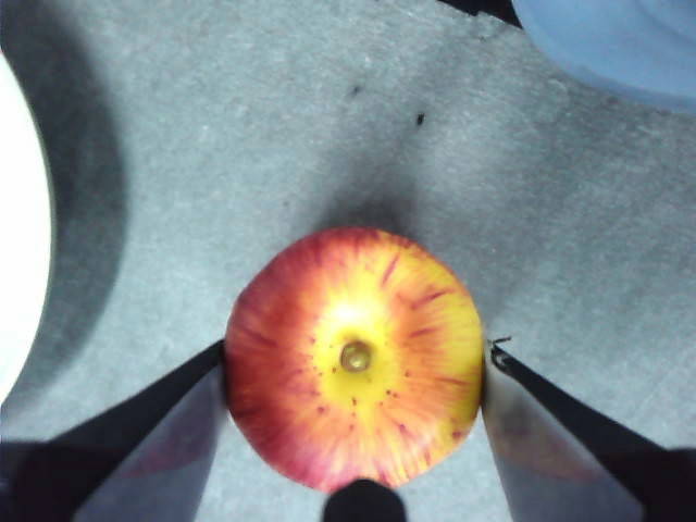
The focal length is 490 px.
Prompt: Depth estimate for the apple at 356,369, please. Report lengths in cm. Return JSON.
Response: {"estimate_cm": 11.8}

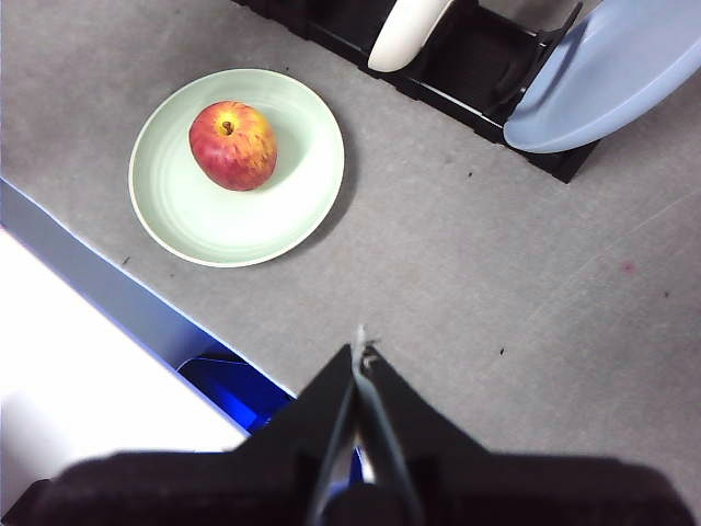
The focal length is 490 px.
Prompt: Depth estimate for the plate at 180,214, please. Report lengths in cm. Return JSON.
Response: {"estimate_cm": 46.2}

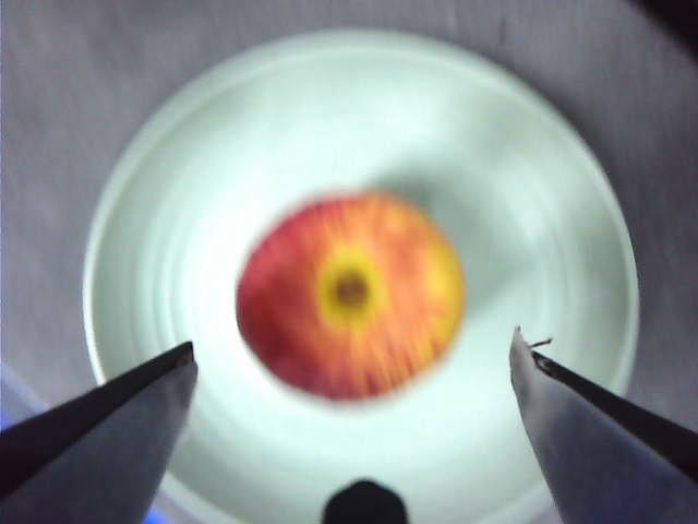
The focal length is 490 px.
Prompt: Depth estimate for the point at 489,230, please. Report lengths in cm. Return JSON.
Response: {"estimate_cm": 19.6}

